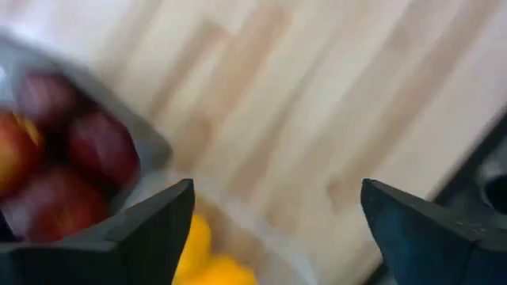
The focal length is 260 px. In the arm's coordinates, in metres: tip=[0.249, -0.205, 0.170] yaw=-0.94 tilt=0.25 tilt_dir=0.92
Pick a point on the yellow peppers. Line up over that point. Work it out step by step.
Yellow peppers: at (207, 261)
Spot straight below the gripper: (277, 145)
Offset right in the image ≈ -0.070 m
Offset up in the image ≈ -0.114 m
Image right, in the arm's axes = (cos(yaw), sin(yaw)) = (cos(-0.94), sin(-0.94)) = (0.590, -0.808)
Image up, in the arm's axes = (-sin(yaw), cos(yaw)) = (0.808, 0.590)
Move = offset right × image right + offset up × image up = -0.070 × (0.590, -0.808) + (-0.114) × (0.808, 0.590) = (-0.133, -0.011) m
Goal = tip + move = (0.249, -0.205) + (-0.133, -0.011) = (0.116, -0.216) m
Distance to move = √((-0.133)² + (-0.011)²) = 0.133 m
Lined up already (within 0.02 m)? 0.133 ≥ 0.02, so no
